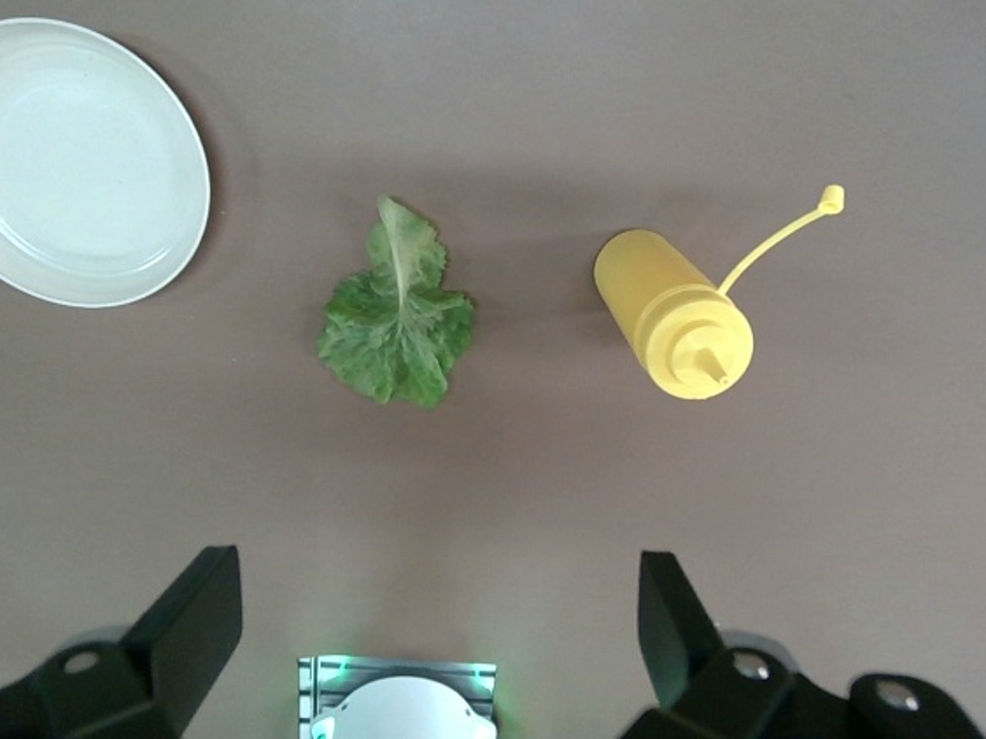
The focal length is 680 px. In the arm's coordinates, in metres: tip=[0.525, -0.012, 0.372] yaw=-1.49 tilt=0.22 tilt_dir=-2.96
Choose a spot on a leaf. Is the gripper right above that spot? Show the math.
Leaf: pixel (394, 335)
Where the gripper would land: (459, 234)
Gap right in the picture ≈ -0.052 m
Gap up in the picture ≈ -0.075 m
Picture right, in the arm's axes = (cos(yaw), sin(yaw)) = (cos(-1.49), sin(-1.49)) = (0.081, -0.997)
Picture up, in the arm's axes = (-sin(yaw), cos(yaw)) = (0.997, 0.081)
Move = gap right × picture right + gap up × picture up = -0.052 × (0.081, -0.997) + (-0.075) × (0.997, 0.081) = (-0.079, 0.046) m
New position = tip + move = (0.525, -0.012) + (-0.079, 0.046) = (0.446, 0.034) m
Distance to move = √((-0.079)² + 0.046²) = 0.091 m
Lined up (within 0.02 m)? 0.091 ≥ 0.02, so no
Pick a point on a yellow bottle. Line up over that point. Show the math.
Yellow bottle: pixel (683, 326)
Where the gripper would land: (459, 234)
Gap right in the picture ≈ 0.124 m
Gap up in the picture ≈ -0.017 m
Picture right, in the arm's axes = (cos(yaw), sin(yaw)) = (cos(-1.49), sin(-1.49)) = (0.081, -0.997)
Picture up, in the arm's axes = (-sin(yaw), cos(yaw)) = (0.997, 0.081)
Move = gap right × picture right + gap up × picture up = 0.124 × (0.081, -0.997) + (-0.017) × (0.997, 0.081) = (-0.007, -0.125) m
New position = tip + move = (0.525, -0.012) + (-0.007, -0.125) = (0.518, -0.137) m
Distance to move = √((-0.007)² + (-0.125)²) = 0.125 m
Lined up before the move (within 0.02 m)? 0.125 ≥ 0.02, so no
